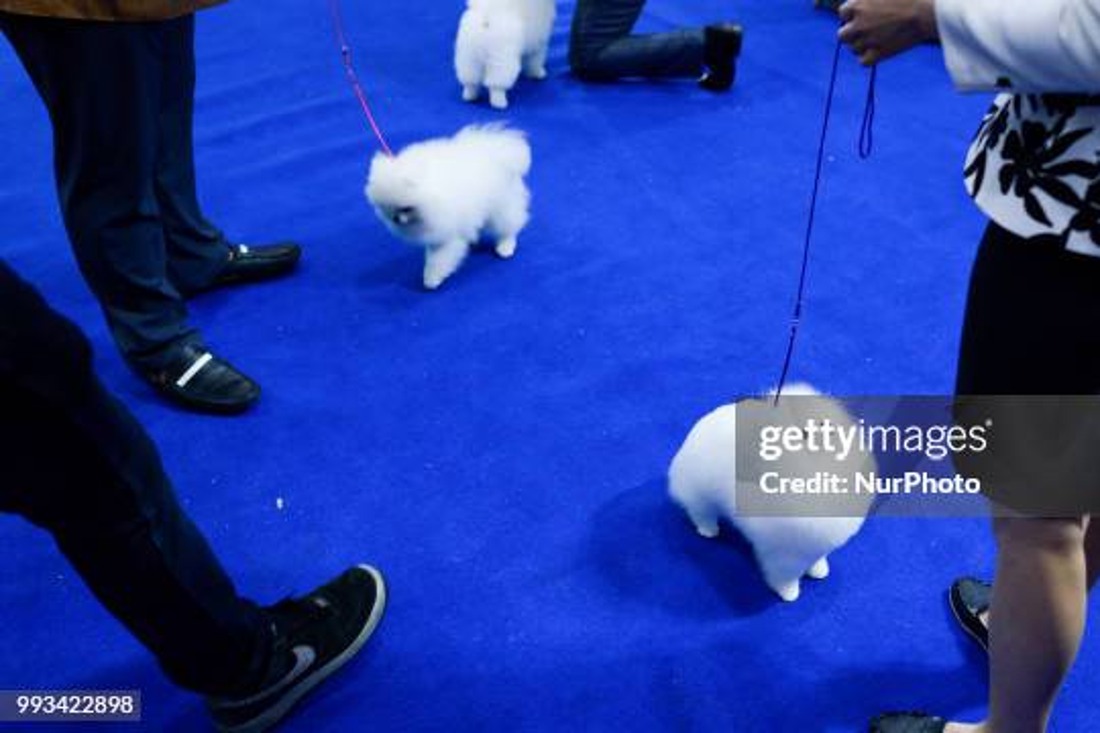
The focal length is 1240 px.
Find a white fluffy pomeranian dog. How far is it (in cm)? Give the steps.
Position in the image: (771, 532)
Edges: (689, 436), (830, 552)
Span in pixels = sqrt((830 - 689)^2 + (552 - 436)^2) = 183 px
True span: about 27.0 cm
Depth = focal length * true span / span in pixels = 1240 * 27.0 / 183 = 183.0 cm
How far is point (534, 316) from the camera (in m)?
2.432
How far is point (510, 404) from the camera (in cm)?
222.5
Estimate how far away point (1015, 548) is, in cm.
142.0
